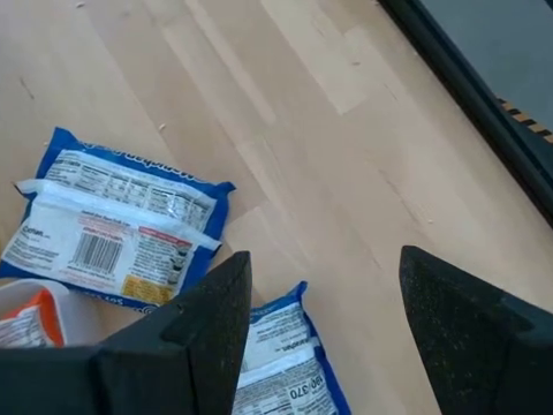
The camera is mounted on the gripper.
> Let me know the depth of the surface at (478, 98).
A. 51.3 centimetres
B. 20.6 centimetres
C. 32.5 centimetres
C.
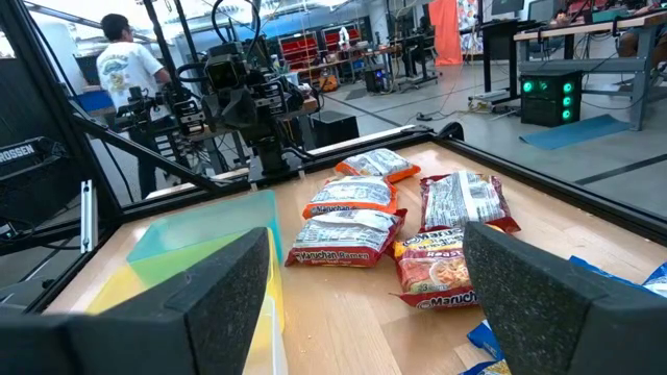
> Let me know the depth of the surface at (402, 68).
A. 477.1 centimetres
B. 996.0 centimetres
A.
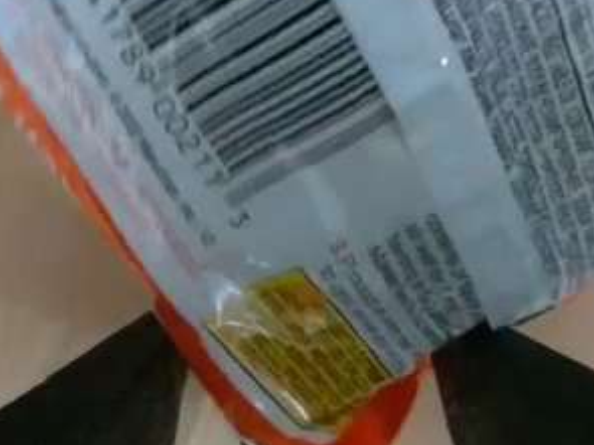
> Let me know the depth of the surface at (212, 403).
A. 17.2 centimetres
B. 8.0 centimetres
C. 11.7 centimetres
C.
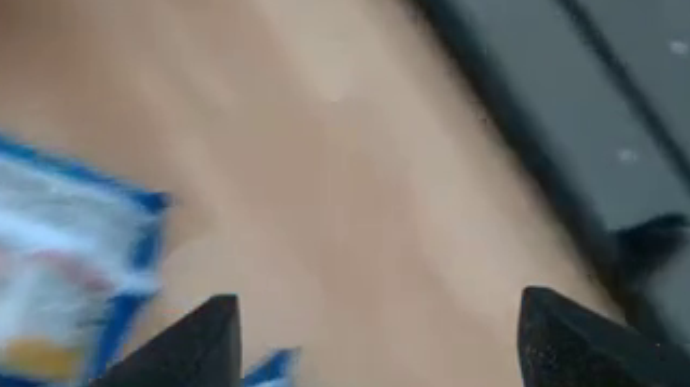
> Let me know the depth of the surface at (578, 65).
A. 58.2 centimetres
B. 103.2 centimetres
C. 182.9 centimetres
C.
